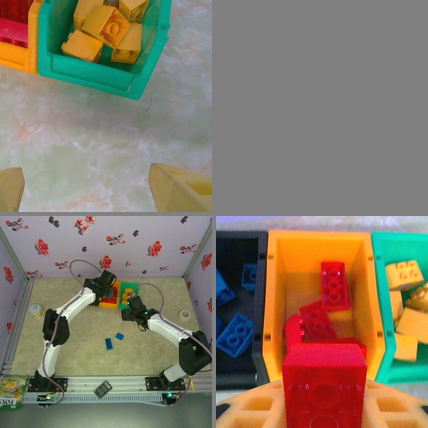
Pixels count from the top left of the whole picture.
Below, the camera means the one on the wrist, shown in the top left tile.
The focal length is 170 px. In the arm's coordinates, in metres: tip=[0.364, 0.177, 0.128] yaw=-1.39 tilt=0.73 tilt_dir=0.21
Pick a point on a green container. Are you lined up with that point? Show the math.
Green container: pixel (91, 73)
Where the gripper would land, going straight down: (89, 165)
Error right in the image: about 0.006 m
Error up in the image: about 0.096 m
Image right, in the arm's axes = (cos(yaw), sin(yaw)) = (cos(-1.39), sin(-1.39)) = (0.180, -0.984)
Image up, in the arm's axes = (-sin(yaw), cos(yaw)) = (0.984, 0.180)
Move = error right * image right + error up * image up = 0.006 * (0.180, -0.984) + 0.096 * (0.984, 0.180) = (0.096, 0.011) m
Target = tip + move = (0.364, 0.177) + (0.096, 0.011) = (0.460, 0.188) m
Distance to move = sqrt(0.096^2 + 0.011^2) = 0.097 m
Lined up (within 0.02 m)? 0.097 >= 0.02, so no
